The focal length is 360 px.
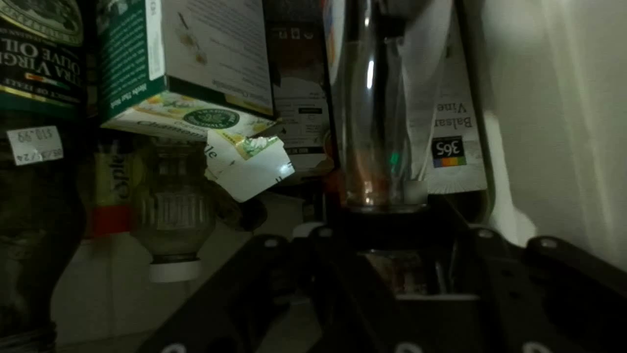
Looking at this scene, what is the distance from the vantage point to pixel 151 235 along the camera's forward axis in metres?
0.264

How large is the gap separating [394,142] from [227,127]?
118 mm

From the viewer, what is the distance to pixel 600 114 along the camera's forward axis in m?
0.117

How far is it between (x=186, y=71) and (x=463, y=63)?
6.81 inches

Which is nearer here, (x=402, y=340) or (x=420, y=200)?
(x=402, y=340)

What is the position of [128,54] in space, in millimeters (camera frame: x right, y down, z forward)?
(-98, -64, 187)

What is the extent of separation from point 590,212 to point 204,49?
18.6 cm

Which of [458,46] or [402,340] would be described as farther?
[458,46]

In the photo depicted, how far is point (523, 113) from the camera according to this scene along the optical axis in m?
0.150

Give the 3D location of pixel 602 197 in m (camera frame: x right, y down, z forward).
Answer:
(0.095, 0.007, 0.119)

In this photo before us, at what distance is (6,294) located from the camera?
0.166 m

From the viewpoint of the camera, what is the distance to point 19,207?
0.172m

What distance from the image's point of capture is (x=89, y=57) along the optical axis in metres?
0.214

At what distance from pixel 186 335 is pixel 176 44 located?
0.145 meters

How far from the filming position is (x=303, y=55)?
0.309m

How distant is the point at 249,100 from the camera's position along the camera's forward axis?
21.3cm

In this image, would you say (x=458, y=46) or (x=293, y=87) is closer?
(x=458, y=46)
